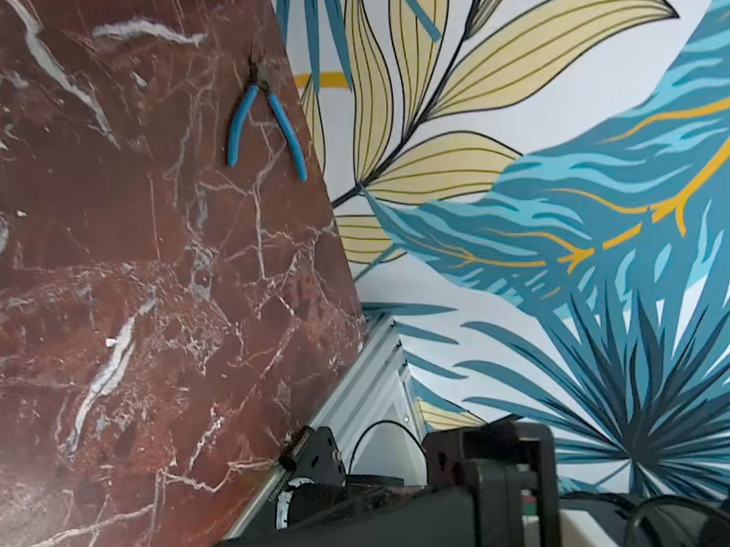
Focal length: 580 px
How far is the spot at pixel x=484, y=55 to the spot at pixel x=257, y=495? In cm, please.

About 46 cm

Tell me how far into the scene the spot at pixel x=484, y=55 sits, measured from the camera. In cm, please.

About 64 cm

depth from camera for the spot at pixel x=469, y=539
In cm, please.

About 17 cm

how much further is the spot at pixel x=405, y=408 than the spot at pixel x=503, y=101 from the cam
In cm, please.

About 17 cm

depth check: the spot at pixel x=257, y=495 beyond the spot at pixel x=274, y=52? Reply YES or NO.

NO

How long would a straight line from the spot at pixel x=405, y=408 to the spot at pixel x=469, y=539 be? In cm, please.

About 66 cm

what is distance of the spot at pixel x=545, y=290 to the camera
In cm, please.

About 71 cm

